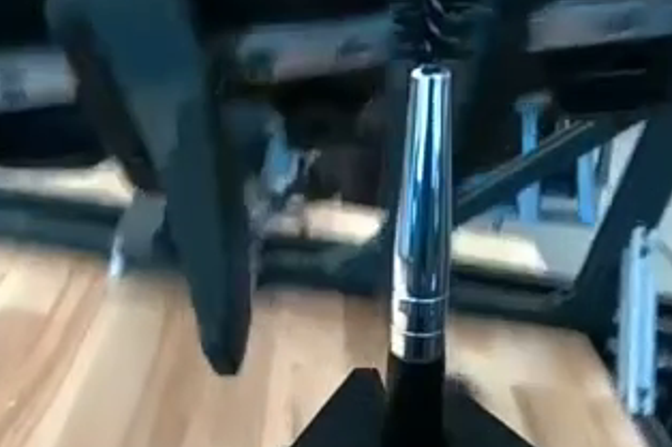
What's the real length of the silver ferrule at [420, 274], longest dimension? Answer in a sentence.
The estimated length of the silver ferrule at [420, 274] is 1.4in.

